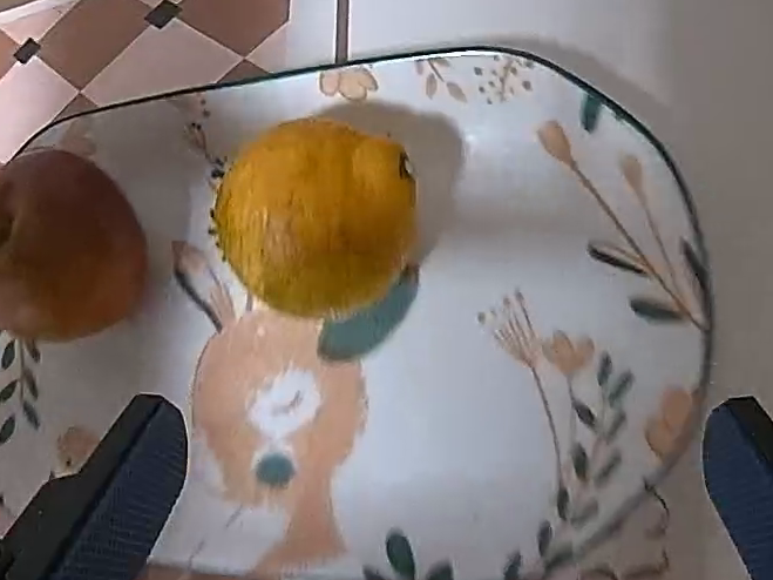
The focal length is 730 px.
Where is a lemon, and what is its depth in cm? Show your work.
Location: (316, 214)
Edge pixels: (219, 184), (412, 252)
Size in the image = √((412 - 219)² + (252 - 184)²) = 205 px
Real size ≈ 5.6 cm
Depth = focal length · real size / size in the image = 730 · 5.6 / 205 = 19.9 cm
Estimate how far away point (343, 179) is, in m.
0.187
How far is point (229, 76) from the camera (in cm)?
27.2
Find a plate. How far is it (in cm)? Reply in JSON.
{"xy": [636, 161], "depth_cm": 20.2}
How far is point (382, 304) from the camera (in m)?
0.226
